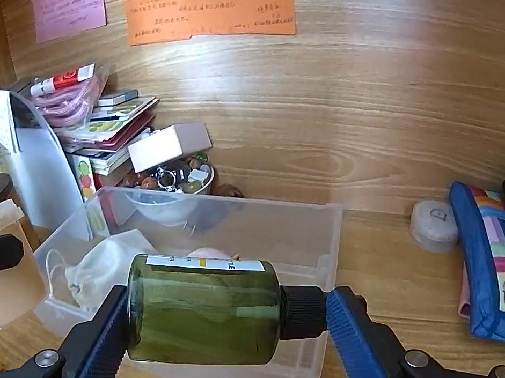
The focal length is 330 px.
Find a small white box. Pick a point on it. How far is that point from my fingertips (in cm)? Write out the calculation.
Where the fingertips would meet: pixel (232, 300), depth: about 12.9 cm
Small white box: pixel (173, 142), depth: about 34.9 cm
Forward = object depth - fingertip depth = 34.9 - 12.9 = 22.0 cm
Right of the fingertips: about -6.1 cm
Down from the fingertips: about -10.9 cm
Total distance = sqrt(forward^2 + right^2 + down^2) = sqrt(22.0^2 + (-6.1)^2 + (-10.9)^2) = 25.3 cm
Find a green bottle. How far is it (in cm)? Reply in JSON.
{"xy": [191, 309], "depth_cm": 9.8}
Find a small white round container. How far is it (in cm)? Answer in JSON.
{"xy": [432, 219], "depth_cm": 31.9}
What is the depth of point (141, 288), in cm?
9.9
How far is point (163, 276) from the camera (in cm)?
10.3
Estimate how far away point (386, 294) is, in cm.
28.3
